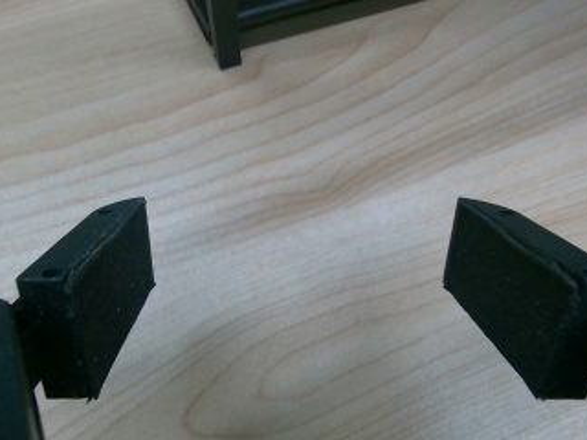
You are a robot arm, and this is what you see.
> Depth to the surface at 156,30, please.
Depth: 18.3 cm.
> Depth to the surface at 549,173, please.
Depth: 15.4 cm.
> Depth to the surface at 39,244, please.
Depth: 12.7 cm.
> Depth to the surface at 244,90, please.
Depth: 16.6 cm.
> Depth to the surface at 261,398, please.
Depth: 10.9 cm.
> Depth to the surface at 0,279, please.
Depth: 12.1 cm.
